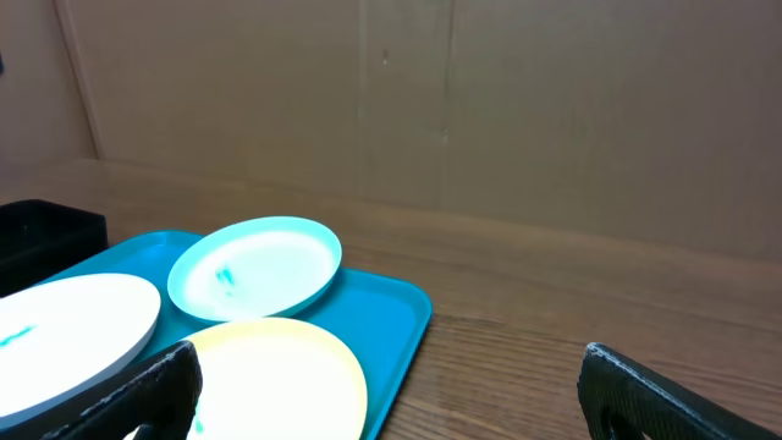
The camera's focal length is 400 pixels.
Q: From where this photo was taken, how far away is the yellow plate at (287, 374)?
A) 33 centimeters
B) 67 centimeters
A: A
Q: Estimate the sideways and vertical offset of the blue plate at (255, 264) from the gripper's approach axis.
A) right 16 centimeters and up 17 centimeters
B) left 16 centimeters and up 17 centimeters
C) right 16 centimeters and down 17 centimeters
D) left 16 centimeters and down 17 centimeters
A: D
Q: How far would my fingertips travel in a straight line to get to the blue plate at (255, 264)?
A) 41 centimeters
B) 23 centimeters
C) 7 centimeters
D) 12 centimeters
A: A
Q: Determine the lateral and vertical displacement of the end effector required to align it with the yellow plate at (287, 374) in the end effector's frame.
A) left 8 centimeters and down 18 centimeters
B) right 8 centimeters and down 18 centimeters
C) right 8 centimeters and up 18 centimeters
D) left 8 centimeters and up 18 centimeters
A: A
